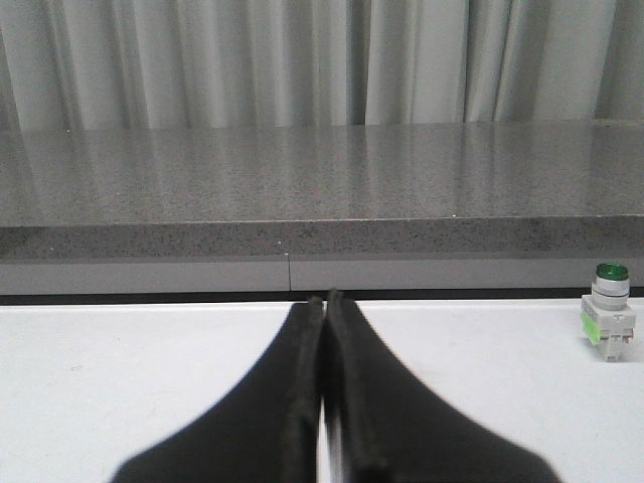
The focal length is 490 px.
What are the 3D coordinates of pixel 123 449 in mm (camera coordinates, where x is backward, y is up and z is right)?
(-360, -166, -144)

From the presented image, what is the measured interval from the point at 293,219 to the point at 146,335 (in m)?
0.19

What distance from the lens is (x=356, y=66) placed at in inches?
42.43

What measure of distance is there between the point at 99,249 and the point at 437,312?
14.51 inches

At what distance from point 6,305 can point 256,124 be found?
0.69 m

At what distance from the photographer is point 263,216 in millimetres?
536

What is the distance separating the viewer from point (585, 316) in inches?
17.71

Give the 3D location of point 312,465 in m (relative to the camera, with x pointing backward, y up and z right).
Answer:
(-0.068, -0.033, -0.001)

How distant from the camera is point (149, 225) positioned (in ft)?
1.72

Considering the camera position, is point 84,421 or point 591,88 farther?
point 591,88

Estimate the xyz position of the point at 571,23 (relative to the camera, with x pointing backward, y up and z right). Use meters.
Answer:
(-1.063, 0.418, 0.530)

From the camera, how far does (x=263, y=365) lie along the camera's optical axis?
8.5cm

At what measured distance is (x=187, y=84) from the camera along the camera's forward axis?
1.12m

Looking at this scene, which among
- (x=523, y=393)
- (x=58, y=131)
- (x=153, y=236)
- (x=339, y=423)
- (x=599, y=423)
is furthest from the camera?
(x=58, y=131)

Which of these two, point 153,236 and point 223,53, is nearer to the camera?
point 153,236

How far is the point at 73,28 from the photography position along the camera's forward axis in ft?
3.44

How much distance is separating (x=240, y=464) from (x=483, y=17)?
1.11 metres

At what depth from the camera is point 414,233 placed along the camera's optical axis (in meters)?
0.52

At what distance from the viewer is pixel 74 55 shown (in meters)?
1.07

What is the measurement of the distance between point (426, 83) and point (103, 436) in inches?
36.36

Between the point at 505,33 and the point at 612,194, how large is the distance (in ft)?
1.96

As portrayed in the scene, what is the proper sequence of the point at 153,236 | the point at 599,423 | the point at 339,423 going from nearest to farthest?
the point at 339,423, the point at 599,423, the point at 153,236

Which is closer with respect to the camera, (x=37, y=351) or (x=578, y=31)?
(x=37, y=351)
